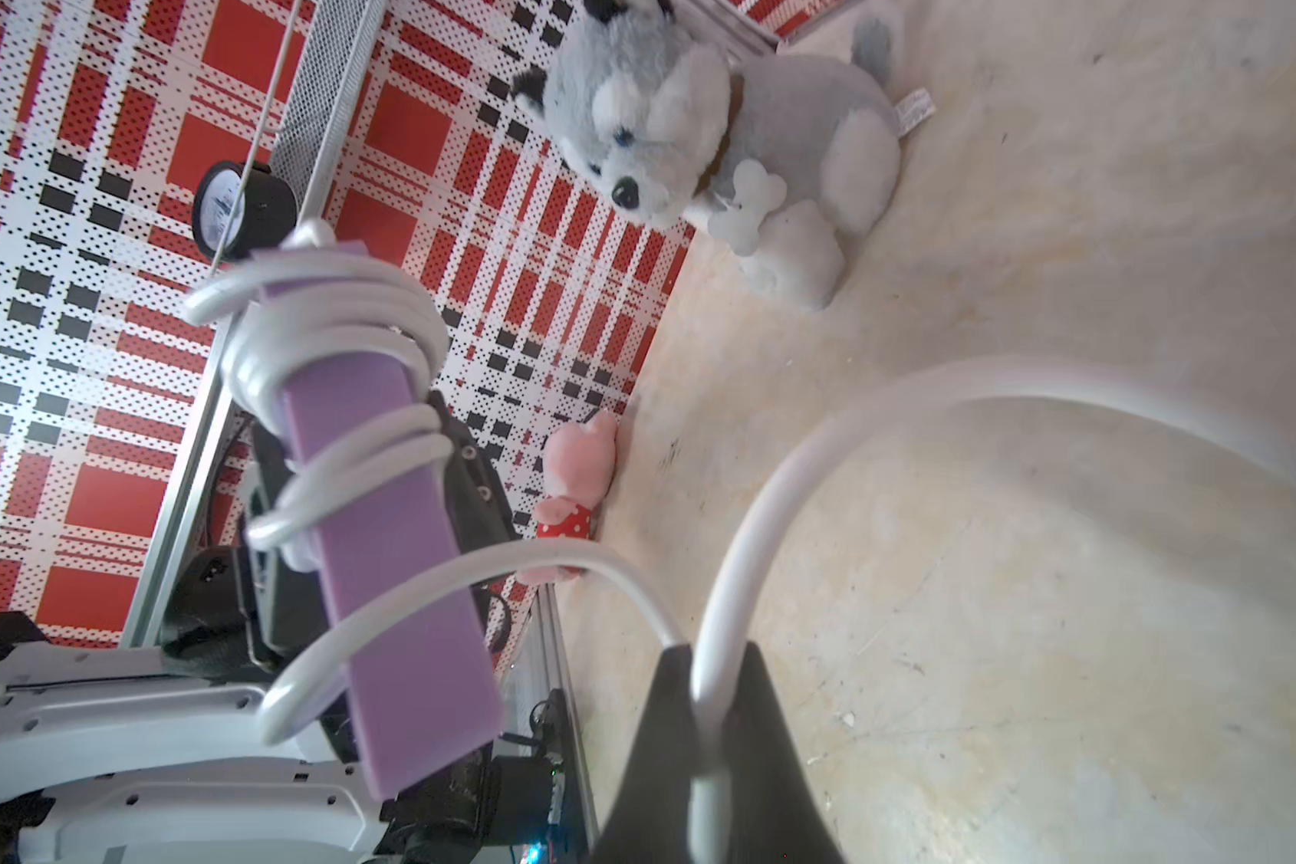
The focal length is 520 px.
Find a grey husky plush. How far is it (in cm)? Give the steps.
Pixel: (759, 149)
Opposite edges: (572, 24), (890, 194)
Size in the image = sqrt((890 - 572)^2 + (194 - 24)^2) = 361 px
Actual size ≈ 21.6 cm
Distance = focal length * actual size / size in the image = 520 * 21.6 / 361 = 31.1 cm
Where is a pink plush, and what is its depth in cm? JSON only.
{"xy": [580, 444], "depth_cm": 61.9}
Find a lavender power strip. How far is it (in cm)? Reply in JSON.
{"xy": [422, 683], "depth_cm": 12.6}
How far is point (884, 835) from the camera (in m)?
0.223
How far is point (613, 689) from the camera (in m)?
0.476
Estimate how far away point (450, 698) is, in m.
0.129
